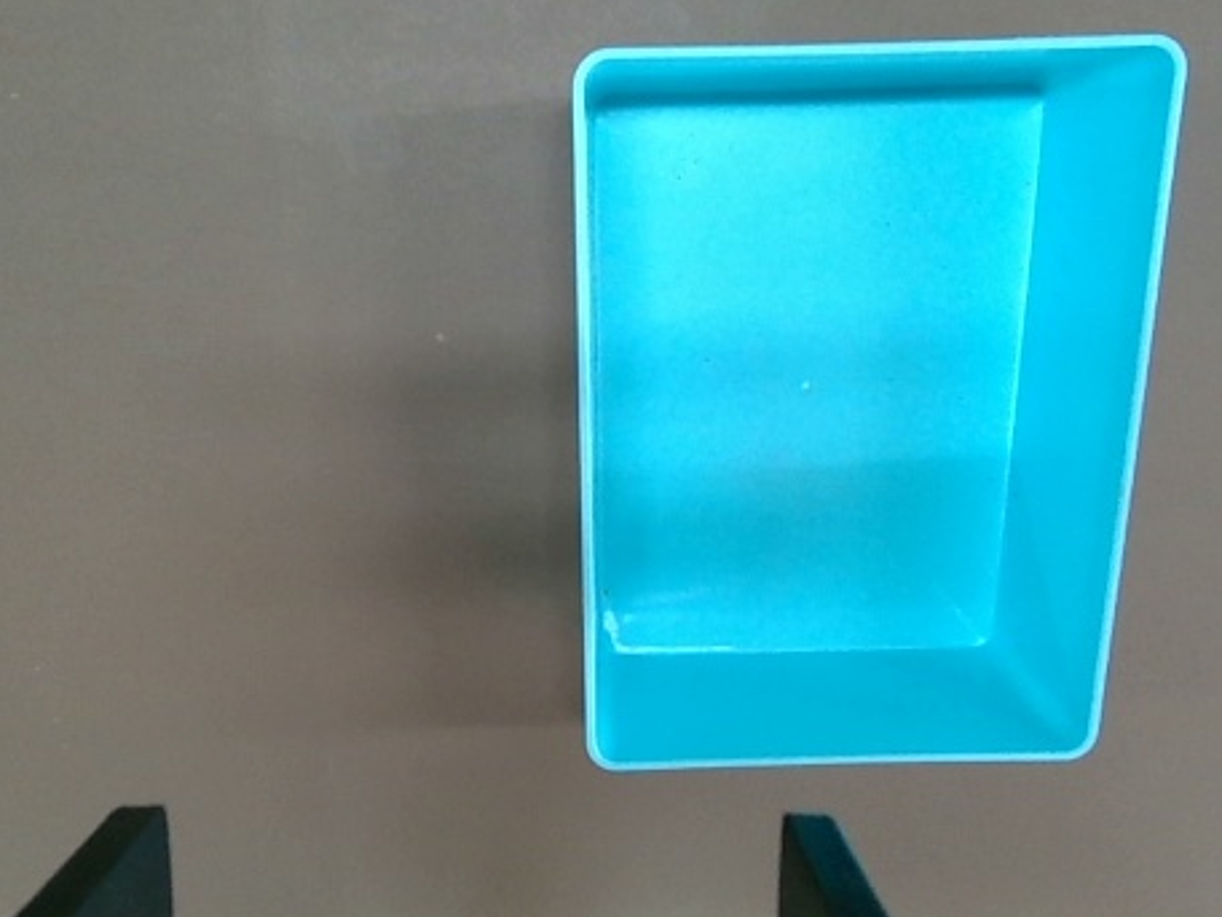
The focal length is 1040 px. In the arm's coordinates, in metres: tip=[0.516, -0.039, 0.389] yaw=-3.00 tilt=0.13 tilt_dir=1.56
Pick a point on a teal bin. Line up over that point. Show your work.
Teal bin: at (872, 264)
Where the gripper would land: (538, 394)
Offset right in the picture ≈ 0.170 m
Offset up in the picture ≈ 0.066 m
Picture right, in the arm's axes = (cos(yaw), sin(yaw)) = (cos(-3.00), sin(-3.00)) = (-0.990, -0.141)
Picture up, in the arm's axes = (-sin(yaw), cos(yaw)) = (0.141, -0.990)
Move = offset right × picture right + offset up × picture up = 0.170 × (-0.990, -0.141) + 0.066 × (0.141, -0.990) = (-0.159, -0.089) m
Target = tip + move = (0.516, -0.039) + (-0.159, -0.089) = (0.357, -0.128) m
Distance to move = √((-0.159)² + (-0.089)²) = 0.182 m
Lined up already (within 0.02 m)? 0.182 ≥ 0.02, so no
